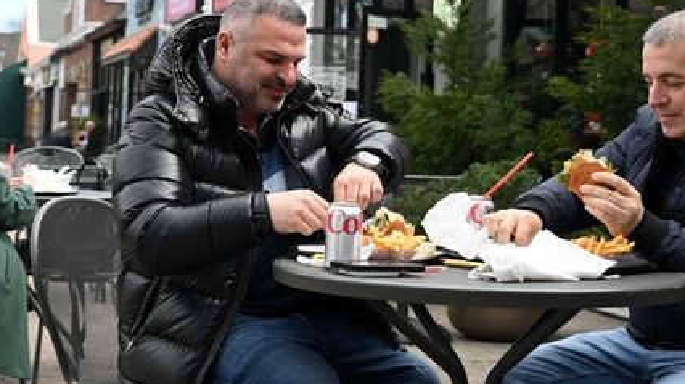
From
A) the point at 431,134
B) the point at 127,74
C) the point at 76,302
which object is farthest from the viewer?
the point at 127,74

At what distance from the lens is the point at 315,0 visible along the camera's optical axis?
16294 mm

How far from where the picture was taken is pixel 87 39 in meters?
40.3

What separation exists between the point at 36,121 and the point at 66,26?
505 centimetres

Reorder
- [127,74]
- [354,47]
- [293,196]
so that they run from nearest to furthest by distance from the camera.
[293,196]
[354,47]
[127,74]

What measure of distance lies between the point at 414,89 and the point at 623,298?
25.1 feet

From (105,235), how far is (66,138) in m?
23.4

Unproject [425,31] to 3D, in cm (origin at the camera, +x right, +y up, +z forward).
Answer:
(71, 139, 1051)

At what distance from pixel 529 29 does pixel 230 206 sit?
27.7ft

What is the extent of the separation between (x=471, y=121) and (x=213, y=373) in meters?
6.84

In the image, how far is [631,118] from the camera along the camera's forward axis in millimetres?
7340

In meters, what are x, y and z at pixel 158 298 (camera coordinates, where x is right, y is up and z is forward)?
(-0.46, -0.26, 3.03)

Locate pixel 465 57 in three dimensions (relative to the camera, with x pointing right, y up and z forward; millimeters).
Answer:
(1055, 1159, 10455)

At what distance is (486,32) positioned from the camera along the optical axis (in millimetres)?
11068

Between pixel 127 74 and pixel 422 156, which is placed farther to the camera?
pixel 127 74

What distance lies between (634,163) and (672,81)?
14.7 inches

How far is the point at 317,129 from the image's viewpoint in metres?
3.45

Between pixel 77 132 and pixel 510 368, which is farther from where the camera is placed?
pixel 77 132

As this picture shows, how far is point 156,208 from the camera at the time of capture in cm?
290

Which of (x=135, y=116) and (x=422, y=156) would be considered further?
(x=422, y=156)

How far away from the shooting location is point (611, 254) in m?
3.08

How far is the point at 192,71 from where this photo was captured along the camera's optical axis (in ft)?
10.6

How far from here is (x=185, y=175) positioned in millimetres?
3046
